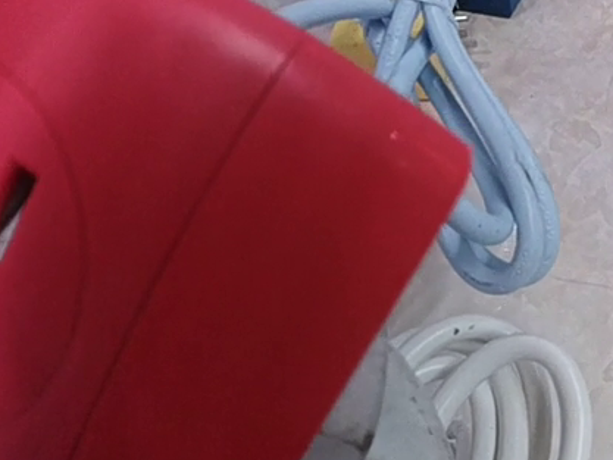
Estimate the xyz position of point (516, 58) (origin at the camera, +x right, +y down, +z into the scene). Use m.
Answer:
(0.134, -0.113, 0.305)

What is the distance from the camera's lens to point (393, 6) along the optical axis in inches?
5.33

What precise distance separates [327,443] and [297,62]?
0.039 metres

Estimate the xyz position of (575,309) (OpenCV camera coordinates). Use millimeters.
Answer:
(124, 37, 216)

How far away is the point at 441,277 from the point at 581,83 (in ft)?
0.497

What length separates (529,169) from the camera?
115 millimetres

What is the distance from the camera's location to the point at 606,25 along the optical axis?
29.0 cm

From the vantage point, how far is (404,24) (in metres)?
0.134

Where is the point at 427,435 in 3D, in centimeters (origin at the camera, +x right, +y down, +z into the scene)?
(1.5, 2.6, 6.0)

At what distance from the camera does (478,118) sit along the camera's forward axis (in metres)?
0.121

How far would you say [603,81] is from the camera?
10.61 inches

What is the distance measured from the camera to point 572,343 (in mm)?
210

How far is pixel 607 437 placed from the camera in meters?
0.183

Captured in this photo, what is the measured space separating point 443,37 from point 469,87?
0.018 m

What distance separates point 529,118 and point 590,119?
0.036m

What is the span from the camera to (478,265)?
0.129 m
